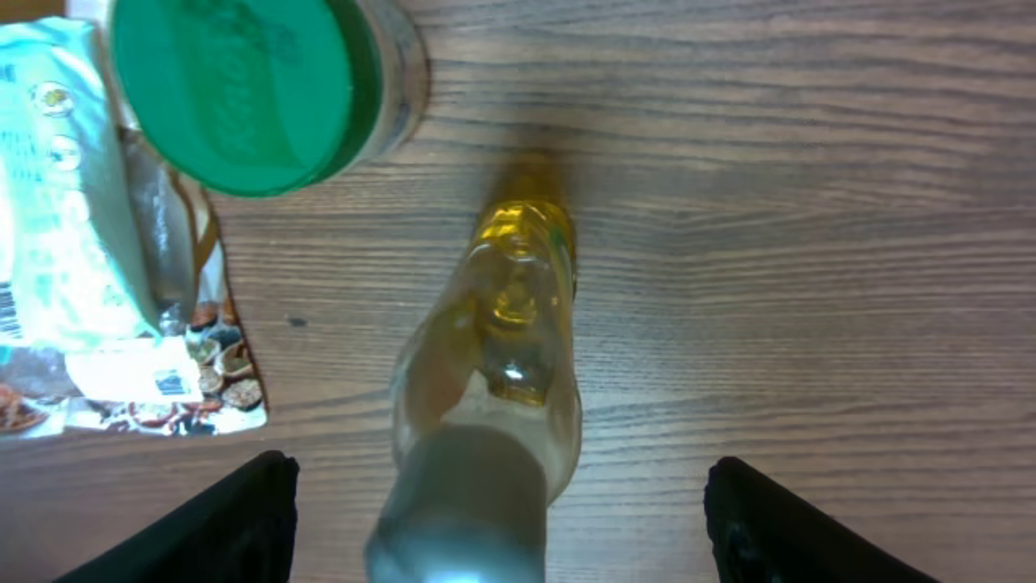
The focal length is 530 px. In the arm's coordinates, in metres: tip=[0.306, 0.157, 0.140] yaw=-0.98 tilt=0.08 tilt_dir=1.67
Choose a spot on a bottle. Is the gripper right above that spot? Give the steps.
Bottle: at (488, 413)
Going straight down, the gripper lands at: (512, 481)
Gap right in the picture: about -0.006 m
Gap up in the picture: about 0.008 m
Picture right, in the arm's axes = (cos(yaw), sin(yaw)) = (cos(-0.98), sin(-0.98)) = (0.557, -0.830)
Picture up, in the arm's axes = (-sin(yaw), cos(yaw)) = (0.830, 0.557)
Move = gap right * picture right + gap up * picture up = -0.006 * (0.557, -0.830) + 0.008 * (0.830, 0.557) = (0.003, 0.009) m
Target = tip + move = (0.306, 0.157) + (0.003, 0.009) = (0.309, 0.166) m
Distance to move = sqrt(0.003^2 + 0.009^2) = 0.009 m
Lined up (within 0.02 m)? 0.009 < 0.02, so yes
